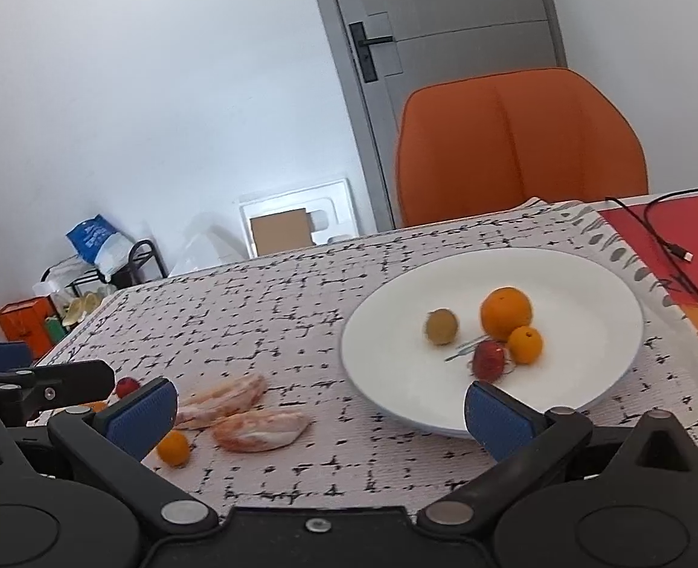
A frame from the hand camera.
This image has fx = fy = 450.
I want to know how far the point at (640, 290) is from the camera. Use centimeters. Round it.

About 31 centimeters from the camera.

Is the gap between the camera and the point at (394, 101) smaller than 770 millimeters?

Nope.

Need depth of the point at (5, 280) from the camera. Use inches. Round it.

Around 84 inches.

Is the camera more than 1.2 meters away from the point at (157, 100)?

Yep.

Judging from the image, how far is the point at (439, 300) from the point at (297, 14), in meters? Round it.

roughly 1.54 meters

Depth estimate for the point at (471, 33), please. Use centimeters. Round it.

The camera is 145 centimeters from the point at (471, 33).

